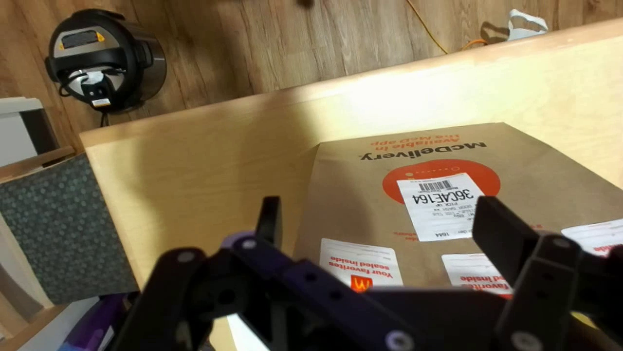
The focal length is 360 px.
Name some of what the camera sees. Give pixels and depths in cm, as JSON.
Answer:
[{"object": "cooker", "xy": [107, 64], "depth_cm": 102.9}]

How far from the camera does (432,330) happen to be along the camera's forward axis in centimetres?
8.3

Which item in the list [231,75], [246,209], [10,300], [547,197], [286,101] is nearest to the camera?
[547,197]

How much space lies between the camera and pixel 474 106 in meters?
0.575

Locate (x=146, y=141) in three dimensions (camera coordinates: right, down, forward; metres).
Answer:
(-0.279, -0.059, 0.595)

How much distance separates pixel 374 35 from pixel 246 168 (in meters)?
0.881

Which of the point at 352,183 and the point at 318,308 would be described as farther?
the point at 352,183

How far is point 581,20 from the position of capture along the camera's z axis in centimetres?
125.1

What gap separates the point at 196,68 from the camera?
4.259 ft

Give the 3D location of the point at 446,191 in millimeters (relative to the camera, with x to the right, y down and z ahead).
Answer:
(140, 16, 377)

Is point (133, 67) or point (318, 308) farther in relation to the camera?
point (133, 67)

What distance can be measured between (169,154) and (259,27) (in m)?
0.823

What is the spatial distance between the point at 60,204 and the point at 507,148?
3.412 feet

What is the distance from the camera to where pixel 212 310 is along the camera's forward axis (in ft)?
0.373

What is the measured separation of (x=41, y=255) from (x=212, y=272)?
115.0 centimetres

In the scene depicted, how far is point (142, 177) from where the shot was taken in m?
0.613

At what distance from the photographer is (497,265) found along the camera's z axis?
0.142m

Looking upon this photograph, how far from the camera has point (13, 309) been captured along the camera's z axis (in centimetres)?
100.6
